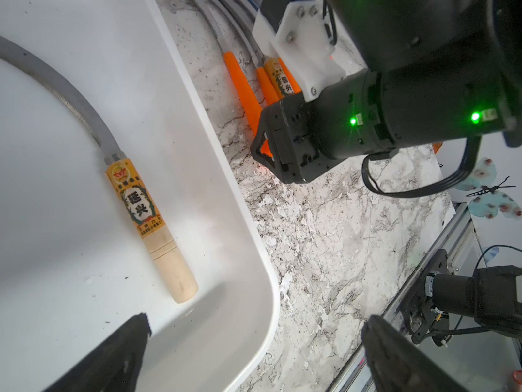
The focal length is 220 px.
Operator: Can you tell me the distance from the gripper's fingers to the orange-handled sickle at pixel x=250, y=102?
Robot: 24.3 cm
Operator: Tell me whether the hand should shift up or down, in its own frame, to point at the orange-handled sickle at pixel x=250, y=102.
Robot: up
